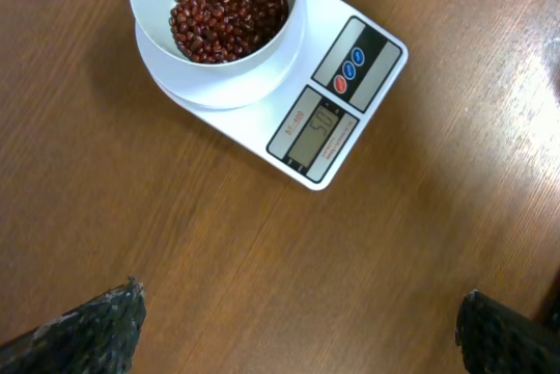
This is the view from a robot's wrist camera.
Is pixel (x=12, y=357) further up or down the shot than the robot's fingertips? Down
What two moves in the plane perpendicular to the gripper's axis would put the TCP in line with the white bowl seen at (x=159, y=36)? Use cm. Left by 11.3 cm / up by 6.3 cm
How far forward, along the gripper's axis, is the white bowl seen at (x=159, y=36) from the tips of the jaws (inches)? 8.3 in
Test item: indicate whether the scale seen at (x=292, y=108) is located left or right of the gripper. Left
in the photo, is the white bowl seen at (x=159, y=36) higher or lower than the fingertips Higher
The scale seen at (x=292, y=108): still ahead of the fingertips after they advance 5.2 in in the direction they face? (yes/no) Yes
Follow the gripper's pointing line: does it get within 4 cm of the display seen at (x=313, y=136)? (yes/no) Yes
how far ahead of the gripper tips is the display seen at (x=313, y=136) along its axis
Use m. 0.211 m
